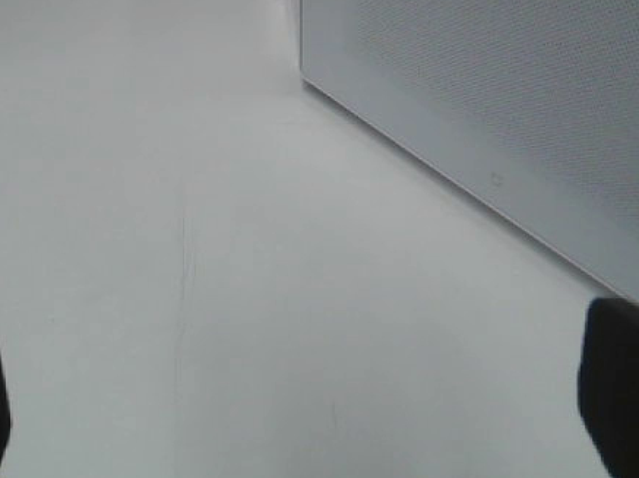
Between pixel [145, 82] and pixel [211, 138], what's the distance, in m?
Just about 0.083 meters.
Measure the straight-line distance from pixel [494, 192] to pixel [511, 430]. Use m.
Approximately 0.144 meters.
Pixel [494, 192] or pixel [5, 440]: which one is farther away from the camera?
My answer is pixel [494, 192].
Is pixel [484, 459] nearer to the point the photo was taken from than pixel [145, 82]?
yes
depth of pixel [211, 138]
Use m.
Roughly 0.510 meters from the viewpoint.
